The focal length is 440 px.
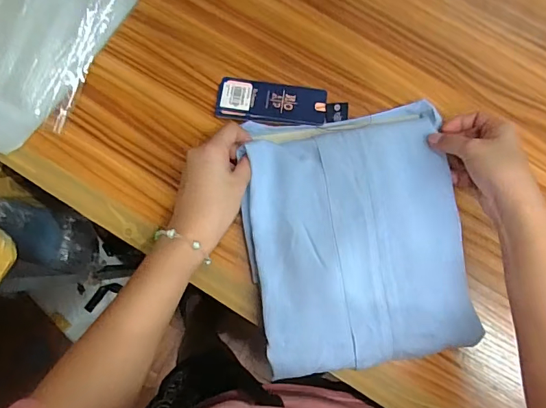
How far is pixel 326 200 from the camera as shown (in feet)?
1.440

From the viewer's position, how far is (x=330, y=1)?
0.515m

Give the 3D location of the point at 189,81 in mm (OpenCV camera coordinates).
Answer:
(-94, -139, 493)

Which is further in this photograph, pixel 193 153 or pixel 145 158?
pixel 145 158

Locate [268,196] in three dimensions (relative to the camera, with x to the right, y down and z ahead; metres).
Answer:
(-0.004, -0.008, 0.435)

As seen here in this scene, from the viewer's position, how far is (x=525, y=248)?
1.150 ft

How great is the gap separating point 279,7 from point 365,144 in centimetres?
19.6

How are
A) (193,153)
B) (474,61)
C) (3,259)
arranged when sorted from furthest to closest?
(474,61) → (3,259) → (193,153)

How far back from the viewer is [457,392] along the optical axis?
45.5 cm

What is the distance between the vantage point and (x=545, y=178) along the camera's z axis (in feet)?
1.589

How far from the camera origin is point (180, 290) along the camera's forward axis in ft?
1.205

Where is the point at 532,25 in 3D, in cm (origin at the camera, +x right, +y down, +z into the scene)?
(30.8, -21.2, 51.6)

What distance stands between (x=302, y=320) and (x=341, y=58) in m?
0.294

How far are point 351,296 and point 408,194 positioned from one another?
116 mm

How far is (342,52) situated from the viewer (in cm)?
49.9

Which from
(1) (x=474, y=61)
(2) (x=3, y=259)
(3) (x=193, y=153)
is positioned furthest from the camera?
(1) (x=474, y=61)

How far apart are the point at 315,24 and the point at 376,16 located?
0.248ft

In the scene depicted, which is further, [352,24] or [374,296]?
[352,24]

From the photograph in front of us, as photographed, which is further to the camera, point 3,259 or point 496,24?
point 496,24

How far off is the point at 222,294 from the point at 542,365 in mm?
288

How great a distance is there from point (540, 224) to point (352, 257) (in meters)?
0.160

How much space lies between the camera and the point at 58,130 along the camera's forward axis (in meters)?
0.477

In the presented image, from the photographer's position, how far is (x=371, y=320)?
0.418 meters
